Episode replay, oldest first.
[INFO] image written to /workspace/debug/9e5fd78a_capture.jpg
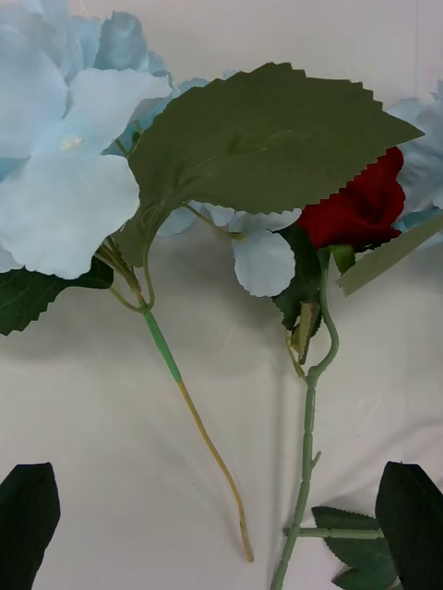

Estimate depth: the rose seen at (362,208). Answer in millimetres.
173 mm.

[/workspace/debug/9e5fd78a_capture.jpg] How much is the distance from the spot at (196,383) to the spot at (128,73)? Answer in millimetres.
170 mm.

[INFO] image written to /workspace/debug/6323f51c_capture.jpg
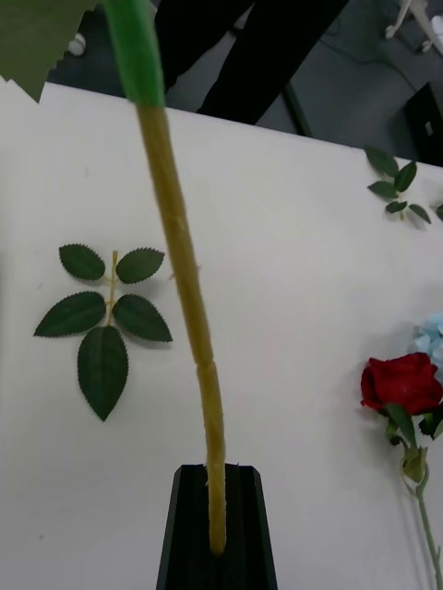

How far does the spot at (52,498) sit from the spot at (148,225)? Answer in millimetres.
250 mm.

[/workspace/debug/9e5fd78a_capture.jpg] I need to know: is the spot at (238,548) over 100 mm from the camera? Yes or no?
Yes.

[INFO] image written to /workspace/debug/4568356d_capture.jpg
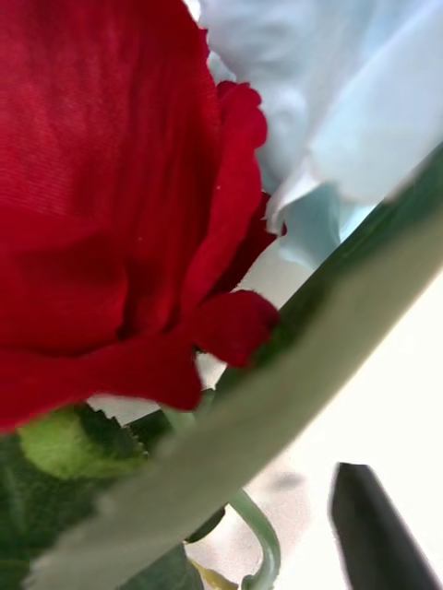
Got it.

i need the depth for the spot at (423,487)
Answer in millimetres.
122 mm.

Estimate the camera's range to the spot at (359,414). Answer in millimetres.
116 mm.

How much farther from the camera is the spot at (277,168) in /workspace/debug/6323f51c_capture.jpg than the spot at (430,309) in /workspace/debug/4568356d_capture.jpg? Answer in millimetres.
365 mm.

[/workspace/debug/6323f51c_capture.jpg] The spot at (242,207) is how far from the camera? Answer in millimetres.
432 mm.

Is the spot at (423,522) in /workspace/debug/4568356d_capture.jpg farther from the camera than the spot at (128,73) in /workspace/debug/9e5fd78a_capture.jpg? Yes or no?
Yes.

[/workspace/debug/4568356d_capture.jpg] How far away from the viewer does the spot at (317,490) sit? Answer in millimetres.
117 mm.

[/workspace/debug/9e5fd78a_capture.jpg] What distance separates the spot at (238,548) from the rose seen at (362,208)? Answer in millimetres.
232 mm.

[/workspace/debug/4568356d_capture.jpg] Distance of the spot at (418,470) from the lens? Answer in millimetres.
121 mm.

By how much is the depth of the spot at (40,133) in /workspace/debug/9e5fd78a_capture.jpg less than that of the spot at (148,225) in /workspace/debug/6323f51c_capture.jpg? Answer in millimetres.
275 mm.

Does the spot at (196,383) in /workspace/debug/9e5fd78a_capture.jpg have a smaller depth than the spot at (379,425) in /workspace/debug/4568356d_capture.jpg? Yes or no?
No.

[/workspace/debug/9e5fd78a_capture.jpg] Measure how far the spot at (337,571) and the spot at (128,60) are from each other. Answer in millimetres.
346 mm.

